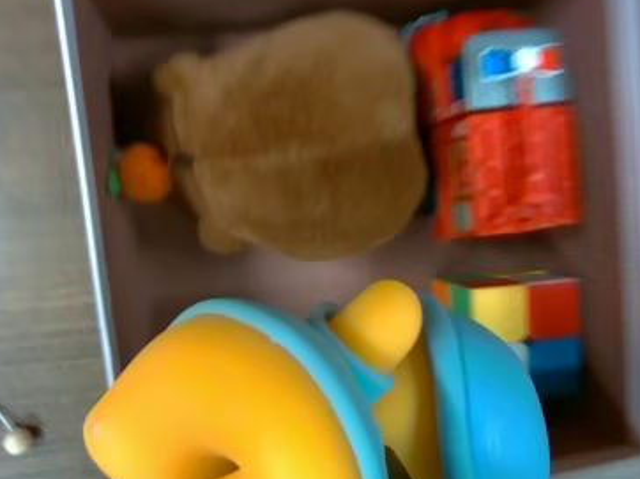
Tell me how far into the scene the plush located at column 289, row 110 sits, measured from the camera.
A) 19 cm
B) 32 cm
A)
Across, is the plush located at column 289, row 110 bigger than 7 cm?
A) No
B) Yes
B)
